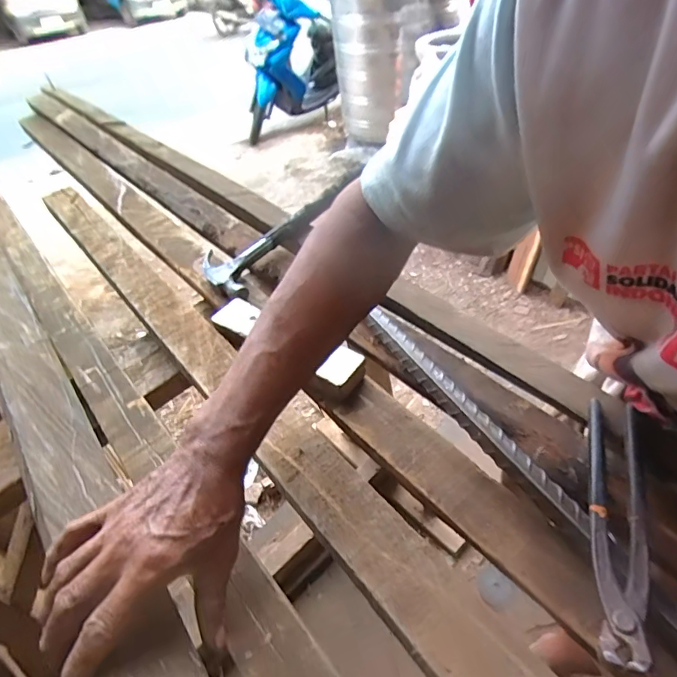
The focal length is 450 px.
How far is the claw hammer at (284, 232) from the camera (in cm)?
70.0
